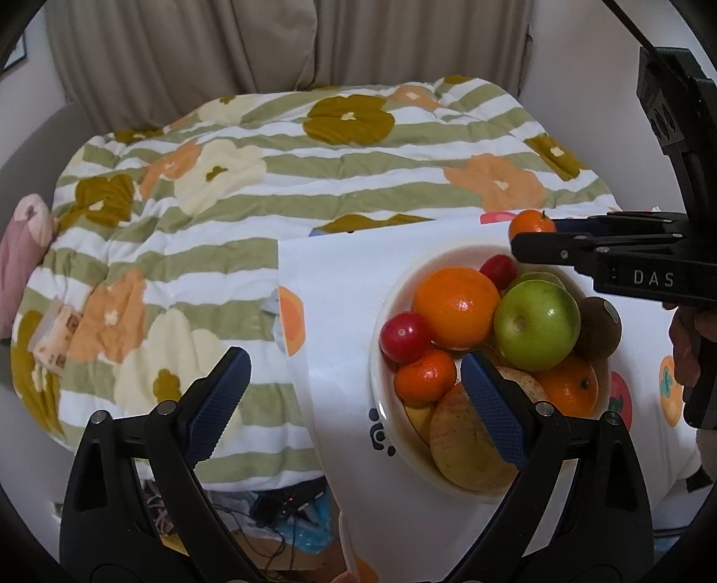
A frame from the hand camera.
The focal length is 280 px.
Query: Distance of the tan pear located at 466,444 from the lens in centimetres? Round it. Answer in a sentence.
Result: The camera is separated from the tan pear located at 466,444 by 11 cm.
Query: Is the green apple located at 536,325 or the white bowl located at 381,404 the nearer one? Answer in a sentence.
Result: Of the white bowl located at 381,404 and the green apple located at 536,325, the one nearer the lens is the green apple.
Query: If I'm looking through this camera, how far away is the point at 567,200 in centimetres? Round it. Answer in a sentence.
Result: The point at 567,200 appears at a camera distance of 56 cm.
